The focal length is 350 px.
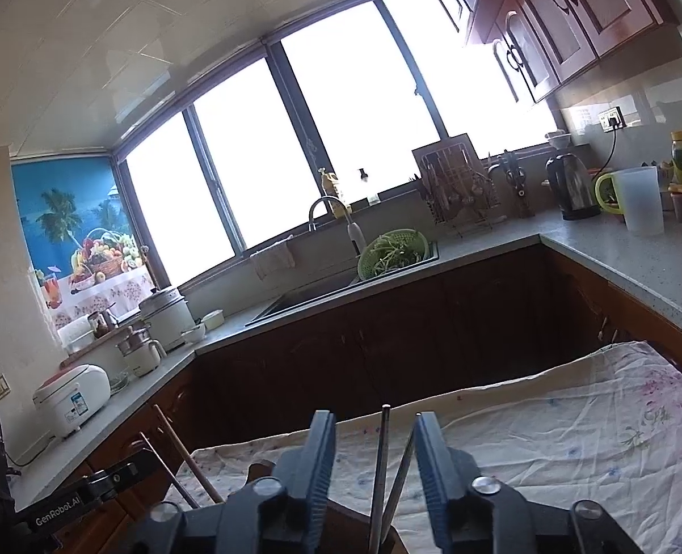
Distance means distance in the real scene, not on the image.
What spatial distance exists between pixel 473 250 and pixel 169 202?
77.24 inches

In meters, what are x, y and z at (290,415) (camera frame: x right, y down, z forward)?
(-0.222, 0.574, 1.377)

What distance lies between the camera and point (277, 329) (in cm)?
128.9

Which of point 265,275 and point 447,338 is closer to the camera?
point 447,338

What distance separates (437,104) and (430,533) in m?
1.855

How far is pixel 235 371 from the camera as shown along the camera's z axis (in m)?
1.389

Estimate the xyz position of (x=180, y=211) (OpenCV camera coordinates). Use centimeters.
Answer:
(-106.8, -46.7, 214.0)

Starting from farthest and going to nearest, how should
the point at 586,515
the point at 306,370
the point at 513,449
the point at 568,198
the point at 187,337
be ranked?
the point at 187,337 > the point at 306,370 > the point at 568,198 > the point at 513,449 > the point at 586,515

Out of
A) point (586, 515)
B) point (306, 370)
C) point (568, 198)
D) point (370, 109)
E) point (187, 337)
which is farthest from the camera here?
point (370, 109)

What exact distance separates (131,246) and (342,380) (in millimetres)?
1768

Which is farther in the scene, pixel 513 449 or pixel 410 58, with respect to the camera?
pixel 410 58

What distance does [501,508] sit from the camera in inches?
2.31

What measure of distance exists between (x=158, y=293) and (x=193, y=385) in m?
0.619

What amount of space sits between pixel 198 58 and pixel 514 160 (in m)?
1.818

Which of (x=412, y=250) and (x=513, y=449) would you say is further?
(x=412, y=250)

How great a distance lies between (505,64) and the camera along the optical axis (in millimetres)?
1260

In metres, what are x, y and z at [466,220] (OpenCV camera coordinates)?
(0.531, -0.255, 1.422)

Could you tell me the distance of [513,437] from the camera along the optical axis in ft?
1.079

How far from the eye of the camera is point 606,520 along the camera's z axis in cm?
4.6

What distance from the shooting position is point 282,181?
1955mm

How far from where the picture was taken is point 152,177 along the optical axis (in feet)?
6.991

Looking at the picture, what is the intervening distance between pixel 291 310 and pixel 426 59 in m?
1.488

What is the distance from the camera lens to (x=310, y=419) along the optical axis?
1.359m
